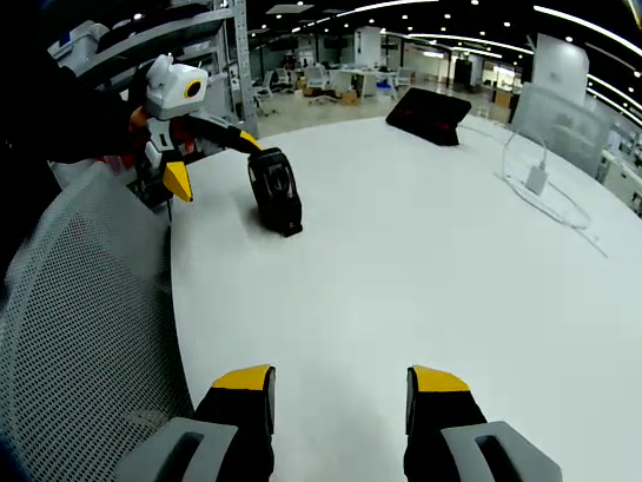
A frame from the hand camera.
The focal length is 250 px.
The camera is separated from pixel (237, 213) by 0.320 m.
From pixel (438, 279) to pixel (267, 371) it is 0.178 m.
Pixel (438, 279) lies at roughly 0.211 m from the camera.
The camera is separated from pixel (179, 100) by 0.238 m.
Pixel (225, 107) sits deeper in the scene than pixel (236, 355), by 1.113 m.
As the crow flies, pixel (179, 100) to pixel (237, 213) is 0.173 m.
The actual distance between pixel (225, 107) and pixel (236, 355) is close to 1.521 m.
